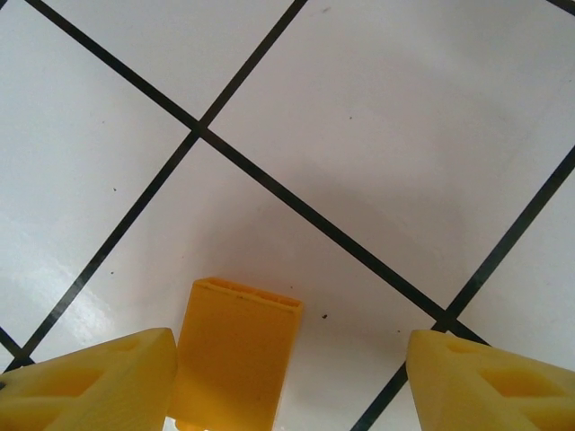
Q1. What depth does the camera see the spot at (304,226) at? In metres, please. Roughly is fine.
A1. 0.11

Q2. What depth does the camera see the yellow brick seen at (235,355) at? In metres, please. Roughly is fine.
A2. 0.10

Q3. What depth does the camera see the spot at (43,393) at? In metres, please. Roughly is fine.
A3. 0.07

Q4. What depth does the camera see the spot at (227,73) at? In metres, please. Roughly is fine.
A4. 0.12

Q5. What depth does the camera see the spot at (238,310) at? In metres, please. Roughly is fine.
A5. 0.10

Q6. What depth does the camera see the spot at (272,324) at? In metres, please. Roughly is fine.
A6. 0.10

